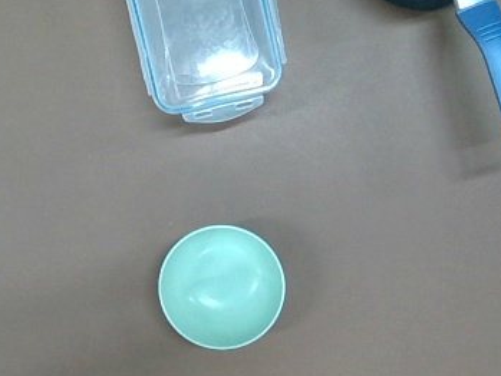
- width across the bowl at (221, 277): 13.9 cm
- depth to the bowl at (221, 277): 63.1 cm
